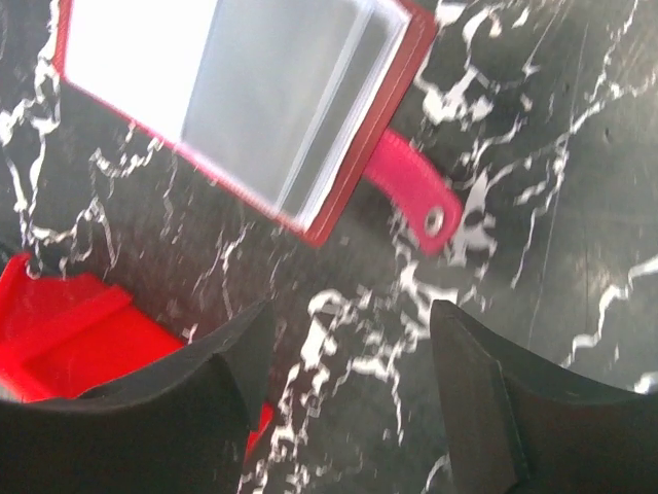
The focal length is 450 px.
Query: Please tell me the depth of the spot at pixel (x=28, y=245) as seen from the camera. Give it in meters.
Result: 0.304
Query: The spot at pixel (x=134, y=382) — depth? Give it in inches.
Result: 3.3
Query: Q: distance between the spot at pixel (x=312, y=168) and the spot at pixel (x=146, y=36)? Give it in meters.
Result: 0.092
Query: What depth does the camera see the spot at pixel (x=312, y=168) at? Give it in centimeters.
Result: 18.2
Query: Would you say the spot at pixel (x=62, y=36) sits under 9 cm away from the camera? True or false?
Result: false
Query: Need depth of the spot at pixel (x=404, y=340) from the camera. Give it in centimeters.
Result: 20.8
